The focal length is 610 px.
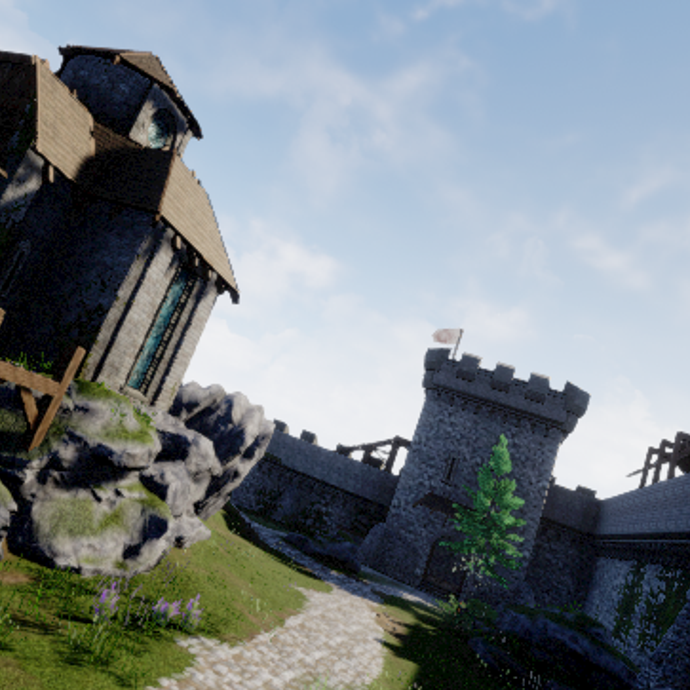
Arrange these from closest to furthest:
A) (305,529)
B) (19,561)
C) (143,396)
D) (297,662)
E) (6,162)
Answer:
(19,561) < (297,662) < (6,162) < (143,396) < (305,529)

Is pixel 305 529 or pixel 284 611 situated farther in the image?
pixel 305 529

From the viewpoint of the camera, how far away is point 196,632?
14.3 m

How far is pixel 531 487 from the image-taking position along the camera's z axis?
4525 cm

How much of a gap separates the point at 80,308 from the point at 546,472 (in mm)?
36372

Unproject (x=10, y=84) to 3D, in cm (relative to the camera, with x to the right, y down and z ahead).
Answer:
(-1069, -830, 1796)

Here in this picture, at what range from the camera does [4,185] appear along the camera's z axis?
16.6m

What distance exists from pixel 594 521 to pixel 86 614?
41032 millimetres

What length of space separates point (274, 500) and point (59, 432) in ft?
125

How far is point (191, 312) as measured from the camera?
2275 cm

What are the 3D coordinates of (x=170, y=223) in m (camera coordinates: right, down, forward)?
(-5.71, -3.95, 19.00)

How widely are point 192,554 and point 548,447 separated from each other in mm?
32502

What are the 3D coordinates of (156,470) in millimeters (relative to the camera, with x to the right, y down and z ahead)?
(-5734, 3745, 18160)

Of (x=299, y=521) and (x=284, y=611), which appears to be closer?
(x=284, y=611)

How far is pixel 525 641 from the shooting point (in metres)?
27.0

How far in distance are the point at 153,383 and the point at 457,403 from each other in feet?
99.7

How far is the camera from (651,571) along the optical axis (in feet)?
102

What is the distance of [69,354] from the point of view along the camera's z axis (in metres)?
15.0

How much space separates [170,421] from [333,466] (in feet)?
102

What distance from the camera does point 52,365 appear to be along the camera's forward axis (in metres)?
18.1

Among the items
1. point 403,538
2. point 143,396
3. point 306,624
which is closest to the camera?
point 306,624

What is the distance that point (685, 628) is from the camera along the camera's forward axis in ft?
73.8

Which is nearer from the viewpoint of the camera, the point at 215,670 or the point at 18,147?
the point at 215,670
